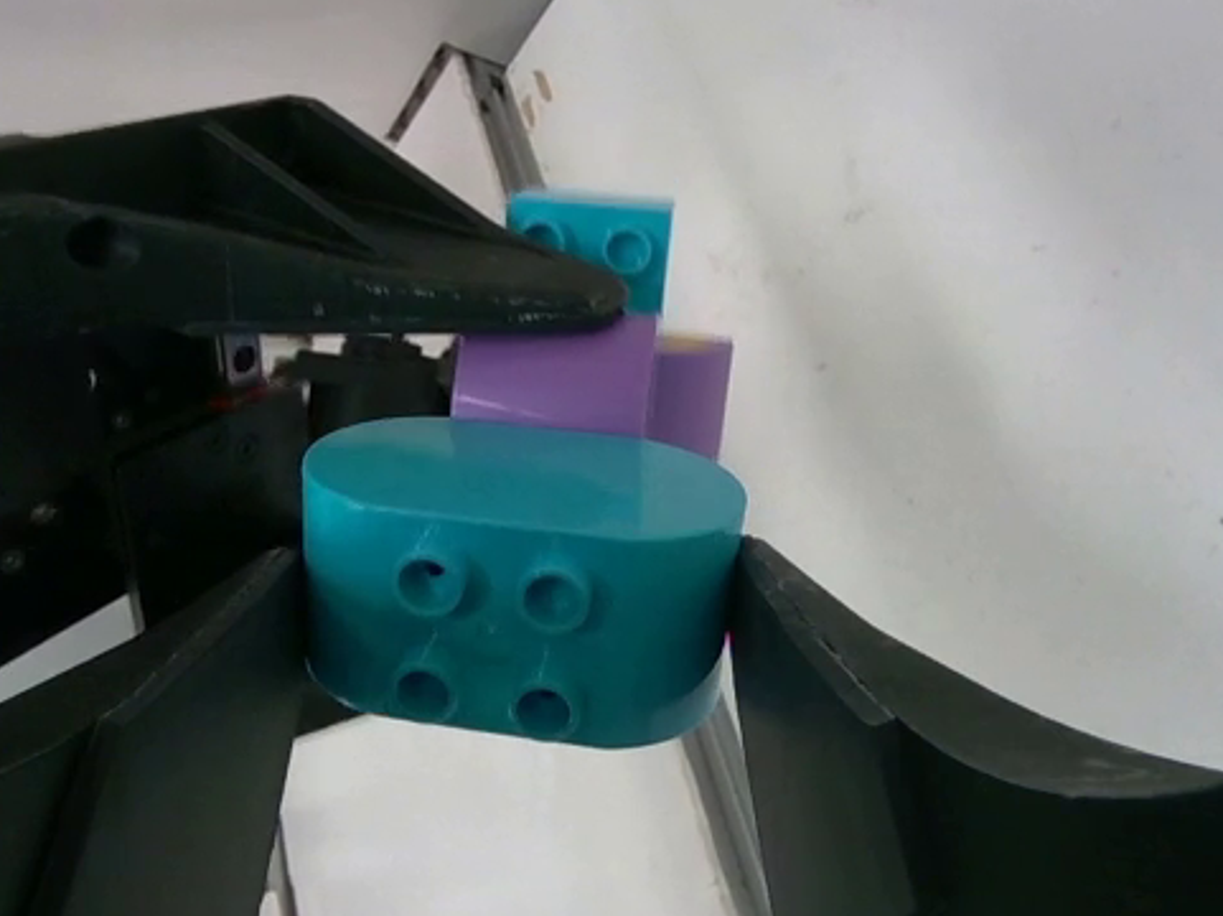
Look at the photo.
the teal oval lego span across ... 57 millimeters
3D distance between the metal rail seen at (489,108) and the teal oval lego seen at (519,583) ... 598 millimeters
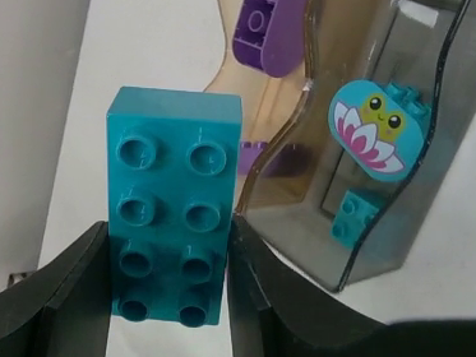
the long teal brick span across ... 30 millimeters
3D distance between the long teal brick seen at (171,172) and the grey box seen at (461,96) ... 194 millimeters
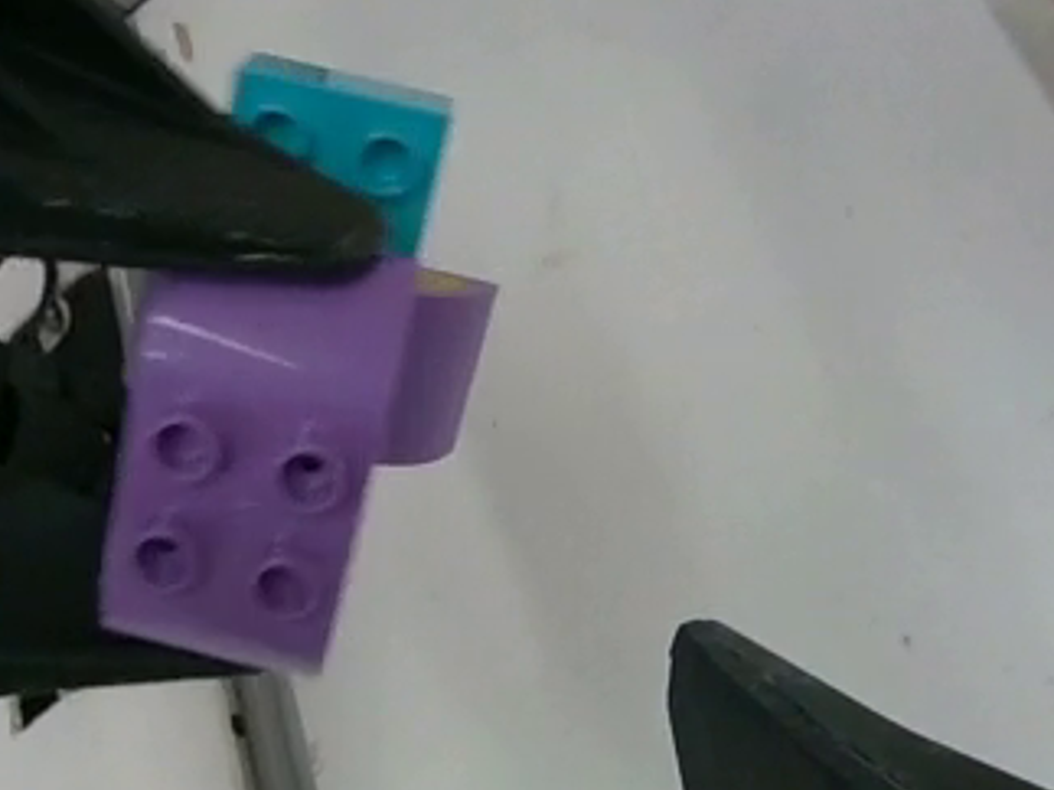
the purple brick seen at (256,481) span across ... 31 millimeters
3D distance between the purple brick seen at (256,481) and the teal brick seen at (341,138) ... 49 millimeters
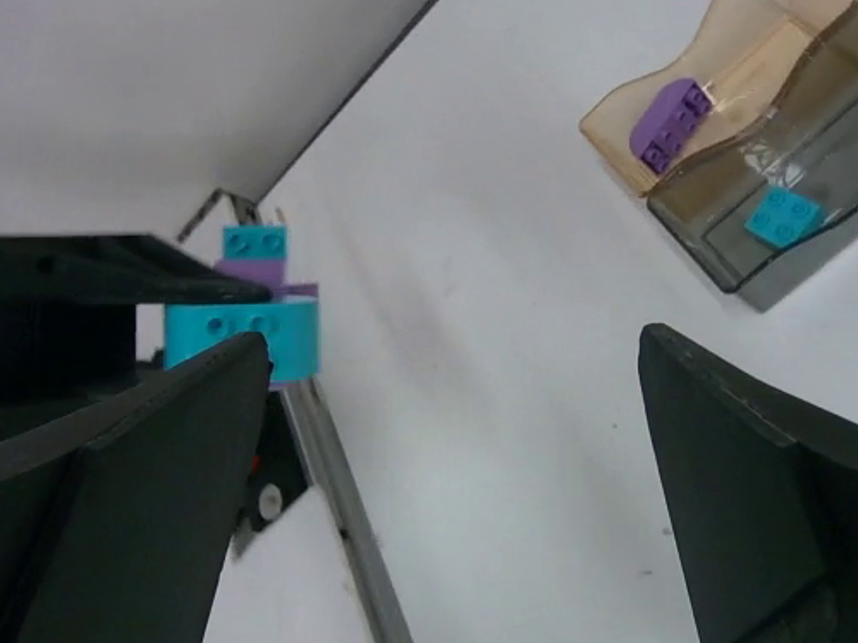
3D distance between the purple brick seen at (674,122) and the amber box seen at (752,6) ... 89 millimeters
